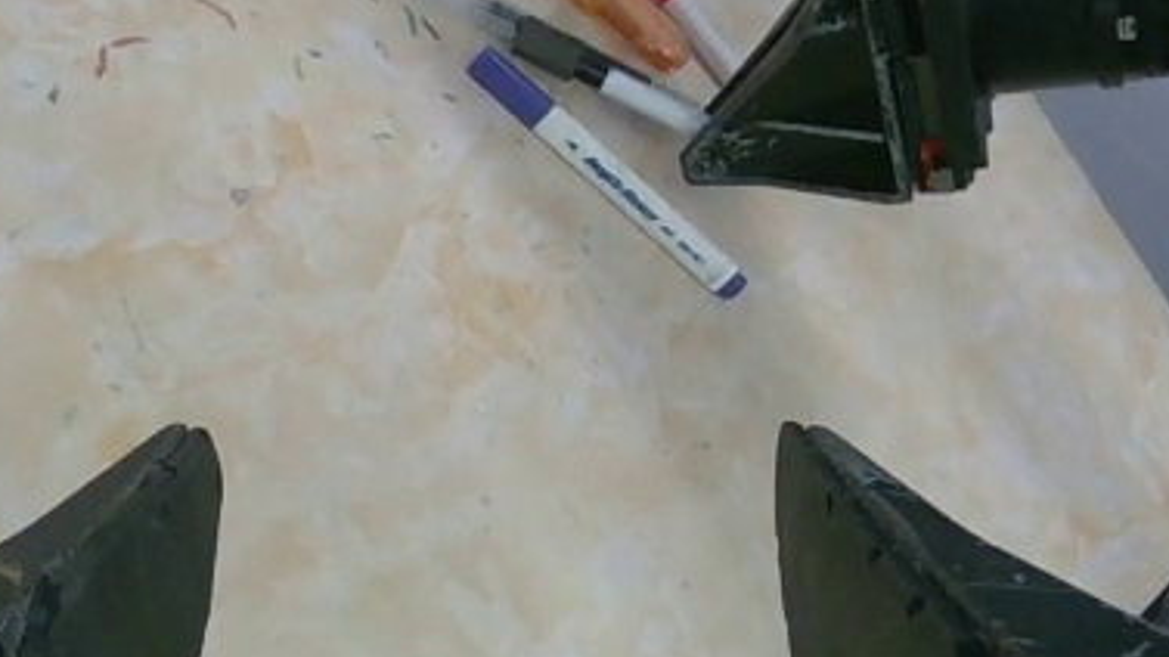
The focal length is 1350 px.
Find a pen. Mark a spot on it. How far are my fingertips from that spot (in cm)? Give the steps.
Where the fingertips would meet: at (496, 463), depth: about 14.9 cm
Pen: at (497, 72), depth: about 45.2 cm
Forward = object depth - fingertip depth = 45.2 - 14.9 = 30.3 cm
Right of the fingertips: about 0.0 cm
Down from the fingertips: about -9.2 cm
Distance = sqrt(forward^2 + right^2 + down^2) = sqrt(30.3^2 + 0.0^2 + (-9.2)^2) = 31.7 cm
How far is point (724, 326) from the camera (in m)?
0.47
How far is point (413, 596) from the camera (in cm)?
35.6
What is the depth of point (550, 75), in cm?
48.1
